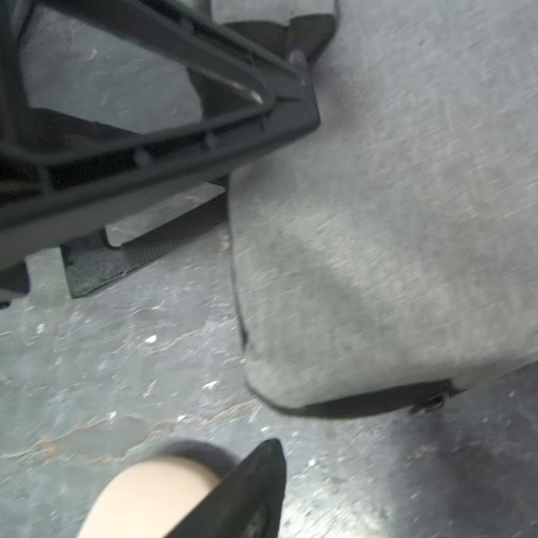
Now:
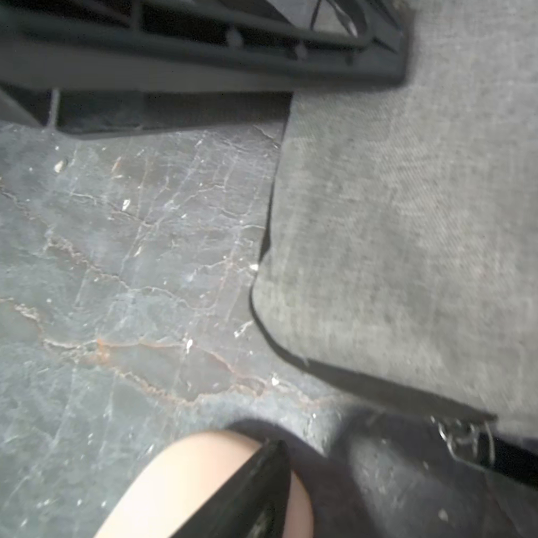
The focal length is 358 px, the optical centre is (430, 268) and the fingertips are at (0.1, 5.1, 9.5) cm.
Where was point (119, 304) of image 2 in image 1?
[53, 406]
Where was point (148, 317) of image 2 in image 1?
[78, 407]
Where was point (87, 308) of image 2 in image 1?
[28, 419]
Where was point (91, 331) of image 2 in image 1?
[36, 435]
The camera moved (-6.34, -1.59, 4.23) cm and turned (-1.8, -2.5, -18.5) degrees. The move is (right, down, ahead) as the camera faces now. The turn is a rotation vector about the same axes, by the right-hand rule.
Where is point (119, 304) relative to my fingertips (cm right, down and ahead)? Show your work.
Same point in image 1: (53, 406)
Lens distortion: small
Without the rotation = (53, 406) rotated by (1.8, 2.5, 18.5) degrees = (66, 270)
Parallax in x = 66 - 119 = -53 px
Pixels from centre = 66 - 430 = -364 px
Depth = (focal length * move right - pixels from centre * move ahead) / parallax = (358 * (-6.34) - (-364) * 4.23) / (-53) = (-2269.72 - (-1539.72)) / (-53) = -730 / (-53) = 13.8 cm
Right of the camera = (x - centre x) * depth / focal length = (119 - 430) * 13.8 / 358 = -12.0 cm
Down from the camera = (y - centre y) * depth / focal length = (304 - 268) * 13.8 / 358 = 1.4 cm
Offset = (right, down, depth) - fingertips = (-12.0, 1.4, 13.8) - (0.1, 5.1, 9.5) = (-12.1, -3.7, 4.3) cm
Between the fingers? no
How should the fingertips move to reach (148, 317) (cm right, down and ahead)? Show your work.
Same point in image 1: (78, 407)
Lens distortion: small
Without the rotation = (78, 407) rotated by (1.8, 2.5, 18.5) degrees = (87, 279)
Parallax in x = 87 - 148 = -61 px
Pixels from centre = 87 - 430 = -343 px
Depth = (focal length * move right - pixels from centre * move ahead) / parallax = (358 * (-6.34) - (-343) * 4.23) / (-61) = (-2269.72 - (-1450.89)) / (-61) = -818.83 / (-61) = 13.4 cm
Right of the camera = (x - centre x) * depth / focal length = (148 - 430) * 13.4 / 358 = -10.6 cm
Down from the camera = (y - centre y) * depth / focal length = (317 - 268) * 13.4 / 358 = 1.8 cm
Offset = (right, down, depth) - fingertips = (-10.6, 1.8, 13.4) - (0.1, 5.1, 9.5) = (-10.7, -3.3, 3.9) cm
Between the fingers? no
